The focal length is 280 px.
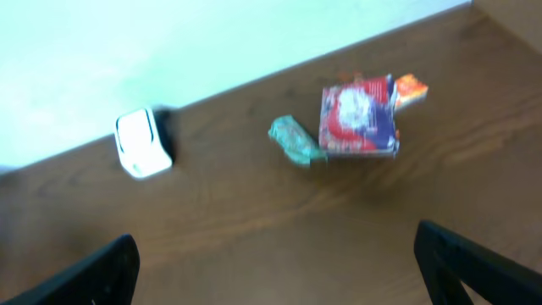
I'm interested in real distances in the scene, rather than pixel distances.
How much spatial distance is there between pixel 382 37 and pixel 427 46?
9.9 centimetres

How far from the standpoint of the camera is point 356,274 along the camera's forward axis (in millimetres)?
392

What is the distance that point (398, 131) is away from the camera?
1.633 ft

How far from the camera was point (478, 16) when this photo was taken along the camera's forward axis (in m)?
0.606

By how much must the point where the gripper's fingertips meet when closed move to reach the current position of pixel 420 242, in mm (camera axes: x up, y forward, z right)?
(5, -6, 50)

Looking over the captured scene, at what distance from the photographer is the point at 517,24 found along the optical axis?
555 mm

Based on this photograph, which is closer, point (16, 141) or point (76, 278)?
point (76, 278)

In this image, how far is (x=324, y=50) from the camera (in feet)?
2.048

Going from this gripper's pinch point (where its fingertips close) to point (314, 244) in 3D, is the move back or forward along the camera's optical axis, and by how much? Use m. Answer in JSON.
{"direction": "forward", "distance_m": 0.333}

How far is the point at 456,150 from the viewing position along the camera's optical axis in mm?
454

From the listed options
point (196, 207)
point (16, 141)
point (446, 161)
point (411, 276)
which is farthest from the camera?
point (16, 141)

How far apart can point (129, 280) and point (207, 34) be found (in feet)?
1.712

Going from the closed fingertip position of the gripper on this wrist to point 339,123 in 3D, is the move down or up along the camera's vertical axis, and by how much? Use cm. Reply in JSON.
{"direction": "up", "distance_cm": 8.3}

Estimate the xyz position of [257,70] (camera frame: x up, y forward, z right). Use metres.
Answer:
(0.183, 0.623, -0.024)

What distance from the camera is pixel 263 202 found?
0.485 m

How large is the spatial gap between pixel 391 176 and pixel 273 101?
0.289 metres

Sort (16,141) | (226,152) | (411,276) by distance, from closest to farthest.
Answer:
(411,276) → (226,152) → (16,141)

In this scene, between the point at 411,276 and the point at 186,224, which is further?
the point at 186,224

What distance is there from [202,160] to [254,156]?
0.111m

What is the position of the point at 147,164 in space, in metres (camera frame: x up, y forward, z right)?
(-0.026, 0.535, -0.236)

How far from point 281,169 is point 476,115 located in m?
0.358

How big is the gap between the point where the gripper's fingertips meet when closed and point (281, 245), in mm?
363

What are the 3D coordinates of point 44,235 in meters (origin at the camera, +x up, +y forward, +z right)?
(-0.174, 0.560, -0.461)

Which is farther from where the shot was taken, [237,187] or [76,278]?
[237,187]

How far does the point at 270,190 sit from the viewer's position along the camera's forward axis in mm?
495

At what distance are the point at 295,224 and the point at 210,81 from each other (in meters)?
0.366

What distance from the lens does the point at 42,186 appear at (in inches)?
25.03
